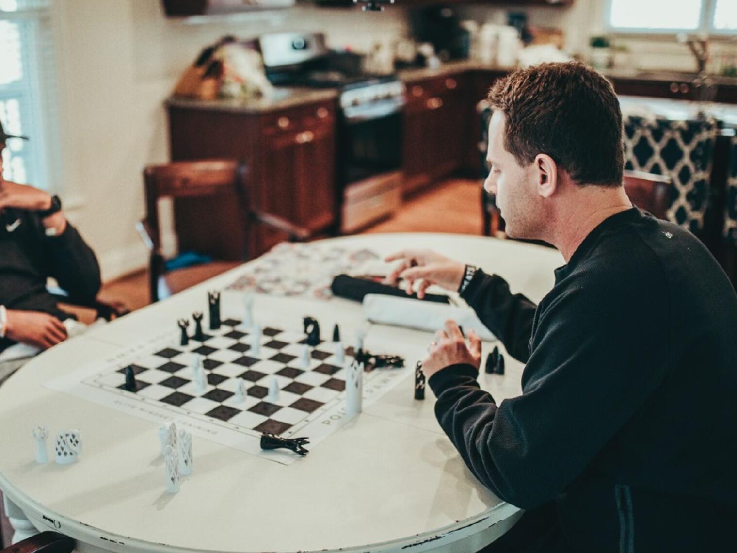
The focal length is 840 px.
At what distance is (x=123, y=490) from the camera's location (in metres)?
1.34

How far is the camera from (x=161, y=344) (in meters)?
1.93

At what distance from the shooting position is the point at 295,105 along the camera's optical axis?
4571mm

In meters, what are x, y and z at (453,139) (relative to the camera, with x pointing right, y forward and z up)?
(0.68, 6.74, 1.09)

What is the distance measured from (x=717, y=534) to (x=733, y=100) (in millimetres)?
5249

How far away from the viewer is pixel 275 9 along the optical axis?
518 centimetres

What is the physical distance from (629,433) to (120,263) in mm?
3686

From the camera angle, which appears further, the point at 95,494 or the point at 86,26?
the point at 86,26

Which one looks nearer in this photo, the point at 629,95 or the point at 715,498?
the point at 715,498

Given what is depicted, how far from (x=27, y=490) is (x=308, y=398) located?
1.84 feet

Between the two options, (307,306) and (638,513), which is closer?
(638,513)

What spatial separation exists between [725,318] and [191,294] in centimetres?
141

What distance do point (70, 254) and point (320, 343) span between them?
35.5 inches

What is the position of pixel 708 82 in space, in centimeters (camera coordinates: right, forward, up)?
(210, 529, 120)

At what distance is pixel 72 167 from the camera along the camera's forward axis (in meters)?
4.10

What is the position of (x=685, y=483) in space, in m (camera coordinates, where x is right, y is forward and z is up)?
(0.47, 1.25, -0.31)

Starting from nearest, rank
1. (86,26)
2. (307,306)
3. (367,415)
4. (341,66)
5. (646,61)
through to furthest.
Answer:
(367,415) < (307,306) < (86,26) < (341,66) < (646,61)

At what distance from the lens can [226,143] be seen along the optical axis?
4445mm

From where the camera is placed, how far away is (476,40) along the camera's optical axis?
22.7ft

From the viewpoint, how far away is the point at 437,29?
7119mm

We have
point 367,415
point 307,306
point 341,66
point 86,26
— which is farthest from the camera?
point 341,66

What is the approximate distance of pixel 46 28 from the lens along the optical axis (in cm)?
387

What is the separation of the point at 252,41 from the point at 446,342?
3.91 metres
